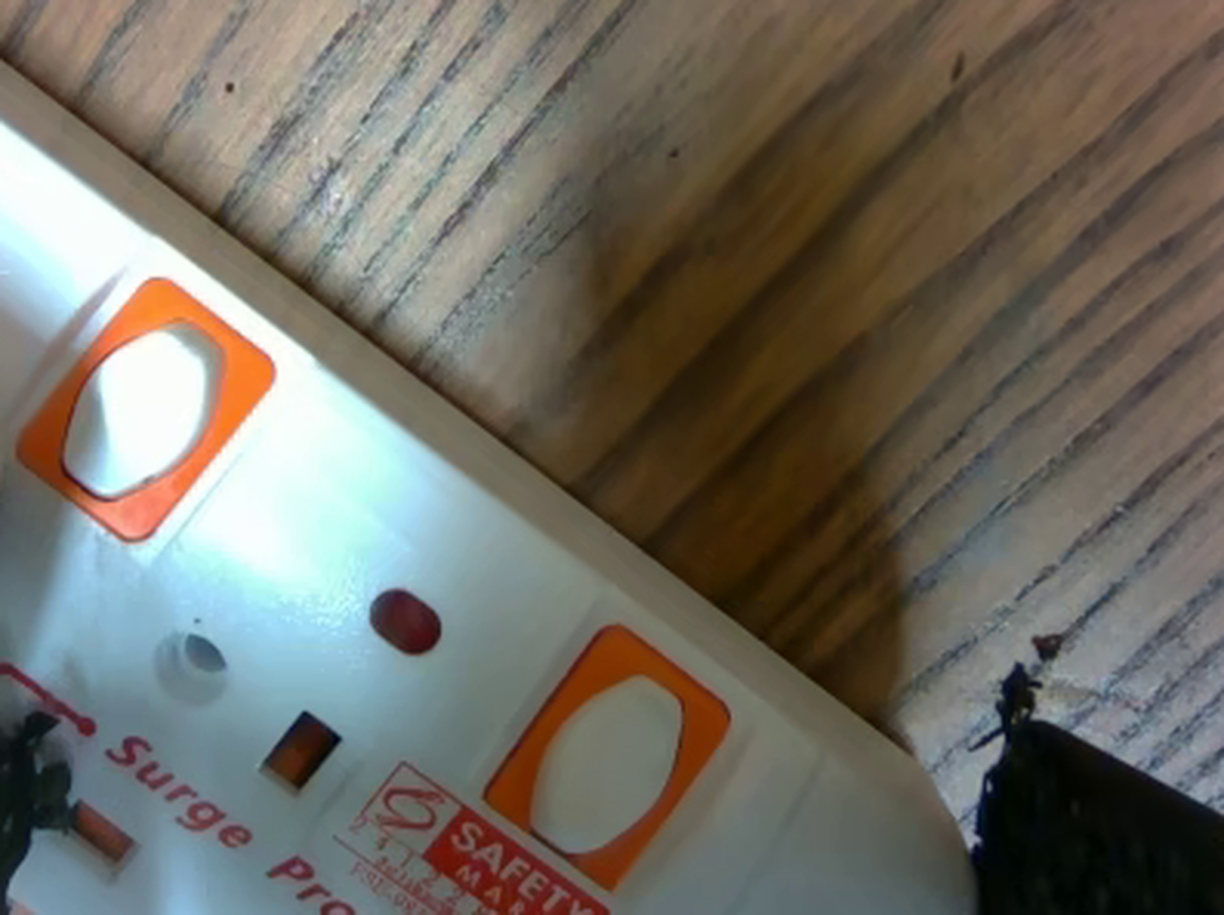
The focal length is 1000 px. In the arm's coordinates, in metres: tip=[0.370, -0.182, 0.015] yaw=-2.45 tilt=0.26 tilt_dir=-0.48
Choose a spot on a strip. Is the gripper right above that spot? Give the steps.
Strip: pixel (303, 602)
Where the gripper would land: (507, 778)
Offset right in the picture ~ -0.019 m
Offset up in the picture ~ 0.016 m
Picture right, in the arm's axes = (cos(yaw), sin(yaw)) = (cos(-2.45), sin(-2.45)) = (-0.770, -0.638)
Picture up, in the arm's axes = (-sin(yaw), cos(yaw)) = (0.638, -0.770)
Move = offset right * picture right + offset up * picture up = -0.019 * (-0.770, -0.638) + 0.016 * (0.638, -0.770) = (0.025, 0.000) m
New position = tip + move = (0.370, -0.182) + (0.025, 0.000) = (0.395, -0.182) m
Length of the move = sqrt(0.025**2 + 0.000**2) = 0.025 m
Lined up (within 0.02 m)? 0.025 >= 0.02, so no
